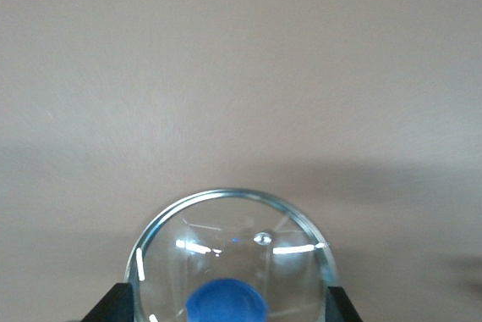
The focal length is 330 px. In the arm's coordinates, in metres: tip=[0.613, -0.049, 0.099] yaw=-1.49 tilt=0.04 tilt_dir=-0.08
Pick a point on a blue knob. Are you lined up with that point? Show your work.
Blue knob: pixel (227, 321)
Going straight down, the gripper lands at: (237, 252)
Error right in the image ≈ -0.004 m
Error up in the image ≈ -0.031 m
Image right, in the arm's axes = (cos(yaw), sin(yaw)) = (cos(-1.49), sin(-1.49)) = (0.081, -0.997)
Image up, in the arm's axes = (-sin(yaw), cos(yaw)) = (0.997, 0.081)
Move = error right * image right + error up * image up = -0.004 * (0.081, -0.997) + (-0.031) * (0.997, 0.081) = (-0.031, 0.001) m
Target = tip + move = (0.613, -0.049) + (-0.031, 0.001) = (0.582, -0.048) m
Length of the move = sqrt((-0.031)^2 + 0.001^2) = 0.031 m
Lined up (within 0.02 m)? 0.031 >= 0.02, so no
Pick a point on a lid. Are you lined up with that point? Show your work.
Lid: pixel (231, 227)
Going straight down, the gripper lands at: (237, 252)
Error right in the image ≈ -0.004 m
Error up in the image ≈ 0.020 m
Image right, in the arm's axes = (cos(yaw), sin(yaw)) = (cos(-1.49), sin(-1.49)) = (0.081, -0.997)
Image up, in the arm's axes = (-sin(yaw), cos(yaw)) = (0.997, 0.081)
Move = error right * image right + error up * image up = -0.004 * (0.081, -0.997) + 0.020 * (0.997, 0.081) = (0.020, 0.006) m
Target = tip + move = (0.613, -0.049) + (0.020, 0.006) = (0.633, -0.043) m
Length of the move = sqrt(0.020^2 + 0.006^2) = 0.021 m
Lined up (within 0.02 m)? 0.021 >= 0.02, so no
